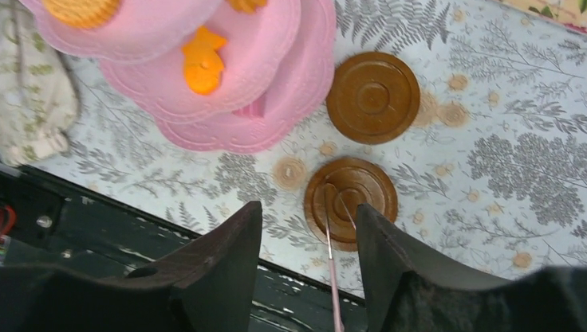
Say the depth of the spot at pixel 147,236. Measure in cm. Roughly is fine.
44 centimeters, roughly.

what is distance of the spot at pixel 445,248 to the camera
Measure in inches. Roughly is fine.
Around 16 inches.

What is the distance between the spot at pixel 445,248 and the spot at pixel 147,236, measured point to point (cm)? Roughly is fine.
Roughly 36 centimeters in a straight line.

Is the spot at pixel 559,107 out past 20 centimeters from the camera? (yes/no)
Yes.

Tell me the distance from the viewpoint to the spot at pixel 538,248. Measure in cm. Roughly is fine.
It's roughly 38 centimeters from the lens.

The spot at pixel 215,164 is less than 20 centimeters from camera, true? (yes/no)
No.

